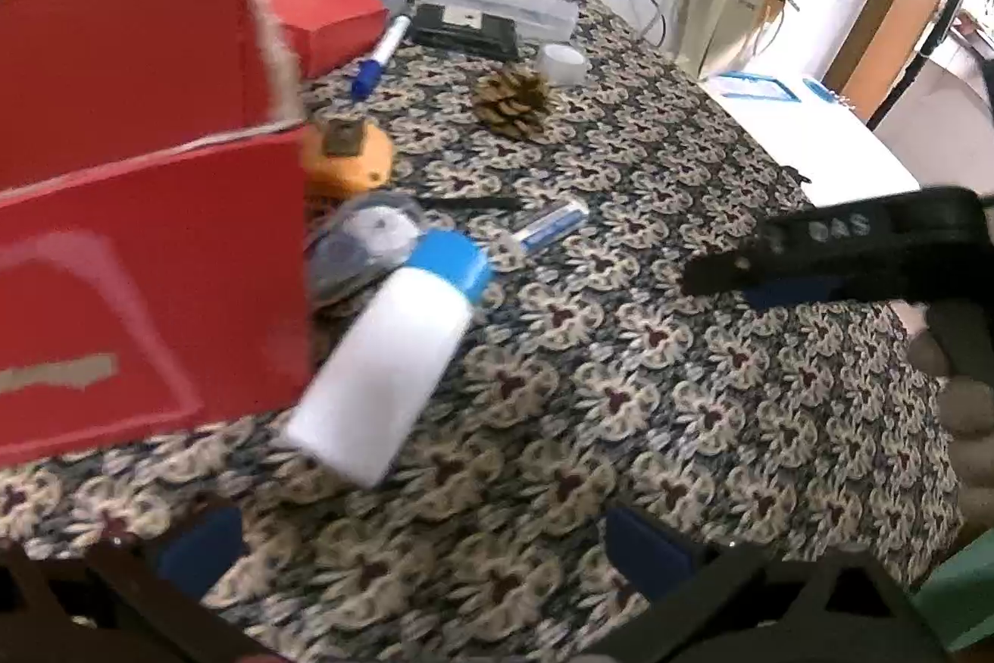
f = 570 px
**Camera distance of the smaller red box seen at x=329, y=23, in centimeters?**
32.9 centimeters

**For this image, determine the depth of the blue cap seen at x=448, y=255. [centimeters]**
25.0 centimeters

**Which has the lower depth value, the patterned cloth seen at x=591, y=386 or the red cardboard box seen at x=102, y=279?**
the red cardboard box

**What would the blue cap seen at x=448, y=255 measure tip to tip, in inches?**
1.4 inches

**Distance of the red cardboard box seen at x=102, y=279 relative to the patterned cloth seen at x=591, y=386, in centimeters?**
20.4 centimeters

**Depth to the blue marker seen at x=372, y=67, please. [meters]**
0.352 meters

